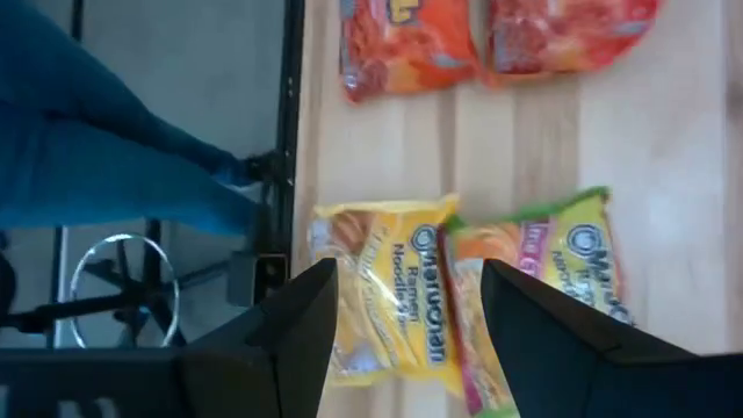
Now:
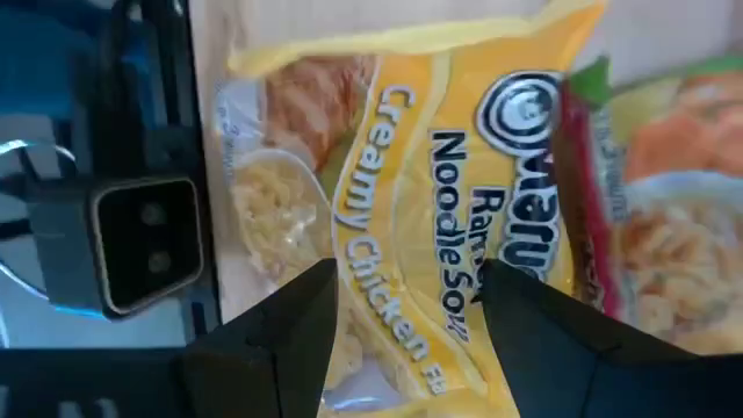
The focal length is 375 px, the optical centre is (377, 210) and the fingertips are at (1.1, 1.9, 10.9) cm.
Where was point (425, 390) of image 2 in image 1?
[390, 363]
